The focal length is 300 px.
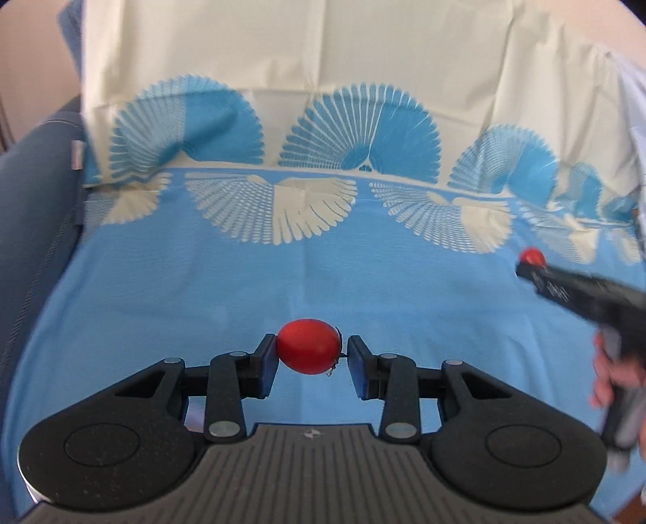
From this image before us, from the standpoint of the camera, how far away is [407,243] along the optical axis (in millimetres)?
402

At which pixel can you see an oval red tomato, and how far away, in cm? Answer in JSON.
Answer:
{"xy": [308, 346], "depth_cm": 12.8}

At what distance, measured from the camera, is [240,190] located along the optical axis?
41.7 centimetres

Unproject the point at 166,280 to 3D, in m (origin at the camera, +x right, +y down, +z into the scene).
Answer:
(-0.178, 0.012, 0.328)

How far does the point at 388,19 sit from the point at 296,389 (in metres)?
0.49

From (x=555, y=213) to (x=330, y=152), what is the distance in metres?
0.49

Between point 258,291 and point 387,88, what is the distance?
13.76 inches

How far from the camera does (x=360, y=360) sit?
0.360 feet

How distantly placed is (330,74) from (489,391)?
1.418 ft

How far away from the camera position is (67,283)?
0.30 metres

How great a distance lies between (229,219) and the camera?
39.0cm

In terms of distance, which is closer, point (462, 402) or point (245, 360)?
point (462, 402)

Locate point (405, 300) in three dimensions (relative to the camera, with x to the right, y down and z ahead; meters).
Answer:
(0.106, 0.036, 0.344)

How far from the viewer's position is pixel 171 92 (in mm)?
344

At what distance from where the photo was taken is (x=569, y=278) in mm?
179

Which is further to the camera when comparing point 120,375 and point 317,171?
point 317,171

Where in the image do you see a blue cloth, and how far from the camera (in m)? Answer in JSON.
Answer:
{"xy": [202, 290], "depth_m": 0.327}

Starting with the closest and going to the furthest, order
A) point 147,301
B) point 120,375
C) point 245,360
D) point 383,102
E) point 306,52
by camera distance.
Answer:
1. point 245,360
2. point 120,375
3. point 147,301
4. point 306,52
5. point 383,102

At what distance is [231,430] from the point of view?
6.0 cm
